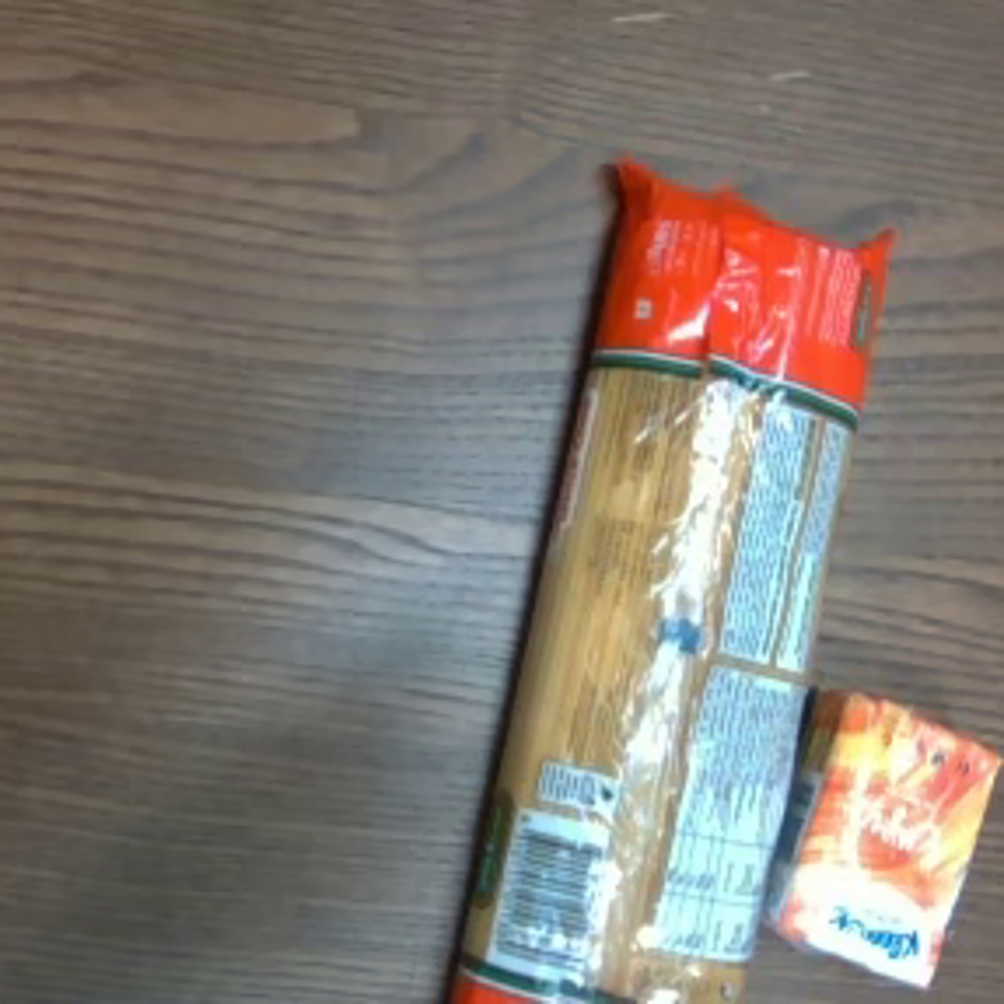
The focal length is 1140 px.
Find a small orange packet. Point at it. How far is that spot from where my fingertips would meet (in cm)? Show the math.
Where the fingertips would meet: pixel (462, 921), depth ≈ 9.5 cm
Small orange packet: pixel (897, 778), depth ≈ 33.3 cm
Ahead = object depth − fingertip depth = 33.3 − 9.5 = 23.8 cm
Right of the fingertips ≈ 12.5 cm
Down from the fingertips ≈ 4.3 cm
Total distance = √(ahead² + right² + down²) = √(23.8² + 12.5² + 4.3²) = 27.2 cm
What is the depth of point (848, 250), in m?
0.341
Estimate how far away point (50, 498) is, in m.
0.338
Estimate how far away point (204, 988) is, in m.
0.332
